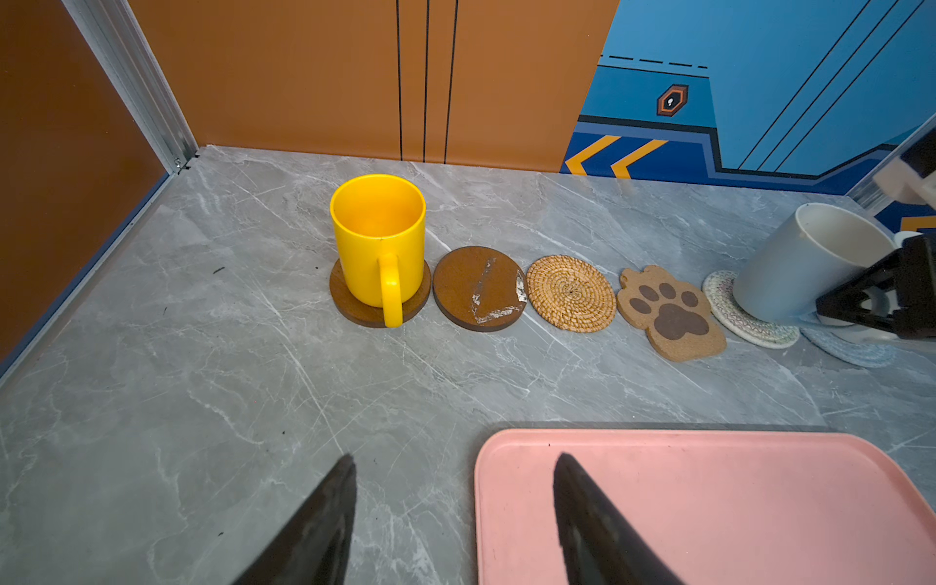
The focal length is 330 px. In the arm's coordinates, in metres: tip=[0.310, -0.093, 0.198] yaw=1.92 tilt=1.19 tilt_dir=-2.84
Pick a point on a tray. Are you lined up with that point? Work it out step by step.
Tray: at (734, 506)
Where the gripper would land, going straight down: (420, 547)
Error right in the image ≈ 0.252 m
Error up in the image ≈ 0.024 m
Image right, in the arm's axes = (cos(yaw), sin(yaw)) = (cos(1.92), sin(1.92)) = (-0.342, 0.940)
Image up, in the arm's axes = (-sin(yaw), cos(yaw)) = (-0.940, -0.342)
Move = error right · image right + error up · image up = 0.252 · (-0.342, 0.940) + 0.024 · (-0.940, -0.342) = (-0.109, 0.229) m
New position = tip + move = (0.310, -0.093) + (-0.109, 0.229) = (0.201, 0.136) m
Distance to move = √((-0.109)² + 0.229²) = 0.254 m
Lined up (within 0.02 m)? 0.254 ≥ 0.02, so no
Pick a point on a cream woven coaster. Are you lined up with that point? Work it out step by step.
Cream woven coaster: at (745, 320)
Where the gripper would land, going straight down: (420, 547)
Error right in the image ≈ 0.364 m
Error up in the image ≈ 0.198 m
Image right, in the arm's axes = (cos(yaw), sin(yaw)) = (cos(1.92), sin(1.92)) = (-0.342, 0.940)
Image up, in the arm's axes = (-sin(yaw), cos(yaw)) = (-0.940, -0.342)
Move = error right · image right + error up · image up = 0.364 · (-0.342, 0.940) + 0.198 · (-0.940, -0.342) = (-0.311, 0.274) m
New position = tip + move = (0.310, -0.093) + (-0.311, 0.274) = (-0.001, 0.181) m
Distance to move = √((-0.311)² + 0.274²) = 0.414 m
Lined up (within 0.02 m)? 0.414 ≥ 0.02, so no
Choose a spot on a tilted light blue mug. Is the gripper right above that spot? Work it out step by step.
Tilted light blue mug: at (800, 263)
Where the gripper would land, going straight down: (420, 547)
Error right in the image ≈ 0.342 m
Error up in the image ≈ 0.195 m
Image right, in the arm's axes = (cos(yaw), sin(yaw)) = (cos(1.92), sin(1.92)) = (-0.342, 0.940)
Image up, in the arm's axes = (-sin(yaw), cos(yaw)) = (-0.940, -0.342)
Move = error right · image right + error up · image up = 0.342 · (-0.342, 0.940) + 0.195 · (-0.940, -0.342) = (-0.300, 0.255) m
New position = tip + move = (0.310, -0.093) + (-0.300, 0.255) = (0.010, 0.162) m
Distance to move = √((-0.300)² + 0.255²) = 0.394 m
Lined up (within 0.02 m)? 0.394 ≥ 0.02, so no
